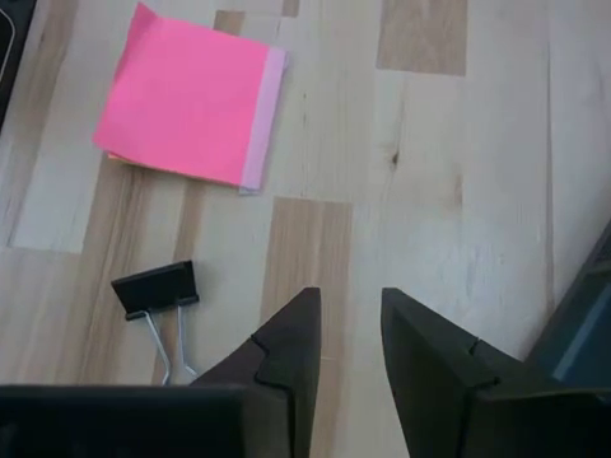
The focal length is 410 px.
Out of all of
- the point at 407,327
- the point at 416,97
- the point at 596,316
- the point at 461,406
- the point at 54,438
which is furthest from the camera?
the point at 416,97

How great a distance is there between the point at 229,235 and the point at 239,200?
1.8cm

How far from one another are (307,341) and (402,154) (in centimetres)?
14.9

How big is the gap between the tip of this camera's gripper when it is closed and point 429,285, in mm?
92

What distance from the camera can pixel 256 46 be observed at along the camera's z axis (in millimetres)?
209

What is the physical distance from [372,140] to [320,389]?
12.1 centimetres

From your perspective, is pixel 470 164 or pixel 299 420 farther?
pixel 470 164

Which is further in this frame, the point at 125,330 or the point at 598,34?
the point at 598,34

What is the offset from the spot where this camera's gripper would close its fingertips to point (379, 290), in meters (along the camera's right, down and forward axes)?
(0.022, 0.009, 0.081)

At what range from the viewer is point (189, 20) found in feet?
0.727

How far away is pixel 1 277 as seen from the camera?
0.633 ft

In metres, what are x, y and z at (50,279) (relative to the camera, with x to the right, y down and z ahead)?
(-0.119, 0.023, 0.193)

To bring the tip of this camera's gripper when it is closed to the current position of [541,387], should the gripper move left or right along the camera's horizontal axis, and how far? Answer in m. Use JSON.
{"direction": "right", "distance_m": 0.021}

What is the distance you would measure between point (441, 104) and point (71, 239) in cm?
19.3

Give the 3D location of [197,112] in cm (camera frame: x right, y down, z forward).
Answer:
(-5.1, -5.5, 19.7)

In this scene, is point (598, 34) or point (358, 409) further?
point (598, 34)

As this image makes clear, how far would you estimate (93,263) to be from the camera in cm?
19.4

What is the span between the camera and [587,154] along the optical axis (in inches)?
7.94

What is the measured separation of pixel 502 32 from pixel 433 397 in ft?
0.706

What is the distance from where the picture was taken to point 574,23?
0.218 m

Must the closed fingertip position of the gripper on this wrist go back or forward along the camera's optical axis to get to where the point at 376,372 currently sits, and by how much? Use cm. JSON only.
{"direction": "forward", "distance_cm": 7.3}

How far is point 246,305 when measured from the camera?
189 mm

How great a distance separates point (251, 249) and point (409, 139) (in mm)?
95

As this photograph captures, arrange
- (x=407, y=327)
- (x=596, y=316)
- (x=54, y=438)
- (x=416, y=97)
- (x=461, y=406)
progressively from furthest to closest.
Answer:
(x=416, y=97) → (x=596, y=316) → (x=407, y=327) → (x=461, y=406) → (x=54, y=438)

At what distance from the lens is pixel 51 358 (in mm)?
185

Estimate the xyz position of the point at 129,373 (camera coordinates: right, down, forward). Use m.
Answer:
(-0.078, 0.064, 0.183)

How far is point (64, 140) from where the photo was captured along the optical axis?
0.681 ft
